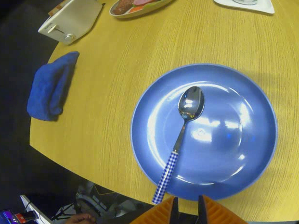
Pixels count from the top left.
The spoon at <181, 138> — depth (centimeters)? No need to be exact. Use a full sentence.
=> The distance between the lens and the spoon at <181, 138> is 21 cm.
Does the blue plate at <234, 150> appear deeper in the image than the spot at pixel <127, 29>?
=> nope
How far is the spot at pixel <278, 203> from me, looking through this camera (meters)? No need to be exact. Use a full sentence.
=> The depth of the spot at pixel <278, 203> is 0.13 m.
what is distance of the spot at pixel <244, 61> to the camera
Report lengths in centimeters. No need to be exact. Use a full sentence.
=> Looking through the camera, the spot at pixel <244, 61> is about 21 cm away.
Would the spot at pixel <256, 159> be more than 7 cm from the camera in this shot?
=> yep
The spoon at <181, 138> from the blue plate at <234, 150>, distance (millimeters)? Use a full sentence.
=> The 3D distance between the spoon at <181, 138> and the blue plate at <234, 150> comes to 76 mm.
